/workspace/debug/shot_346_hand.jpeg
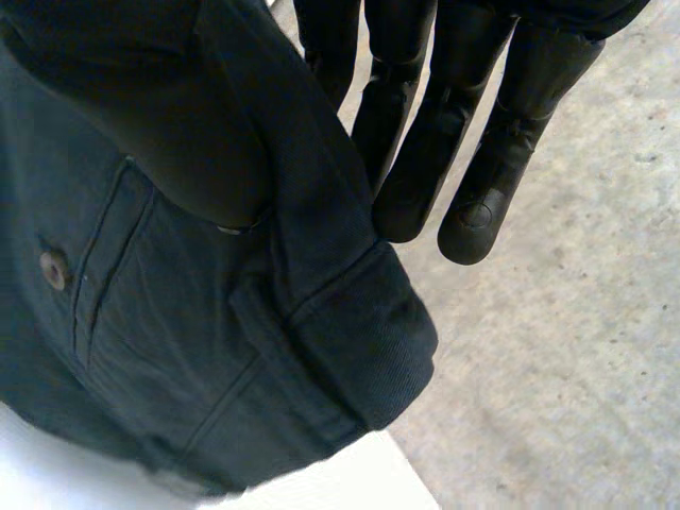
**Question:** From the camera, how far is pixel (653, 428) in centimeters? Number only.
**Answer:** 54.3

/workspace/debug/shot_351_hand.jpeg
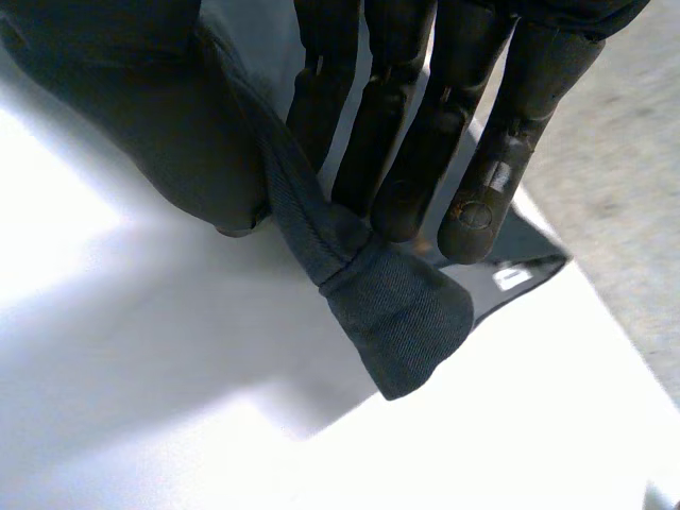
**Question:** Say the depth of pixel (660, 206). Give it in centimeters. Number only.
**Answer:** 50.8

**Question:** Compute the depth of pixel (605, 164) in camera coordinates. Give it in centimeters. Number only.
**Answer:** 53.7

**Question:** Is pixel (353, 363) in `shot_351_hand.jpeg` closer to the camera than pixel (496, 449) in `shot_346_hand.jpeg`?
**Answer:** Yes

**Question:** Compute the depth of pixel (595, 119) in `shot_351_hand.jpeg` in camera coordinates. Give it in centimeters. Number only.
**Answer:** 53.7

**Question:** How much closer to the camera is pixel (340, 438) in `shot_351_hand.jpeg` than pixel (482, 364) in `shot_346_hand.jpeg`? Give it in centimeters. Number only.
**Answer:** 47.3

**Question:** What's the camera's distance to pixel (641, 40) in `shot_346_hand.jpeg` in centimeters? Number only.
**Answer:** 58.4

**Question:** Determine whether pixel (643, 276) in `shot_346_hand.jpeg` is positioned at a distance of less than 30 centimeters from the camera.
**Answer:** No

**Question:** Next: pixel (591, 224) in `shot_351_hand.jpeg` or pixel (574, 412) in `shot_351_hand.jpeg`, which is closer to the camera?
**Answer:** pixel (574, 412) in `shot_351_hand.jpeg`

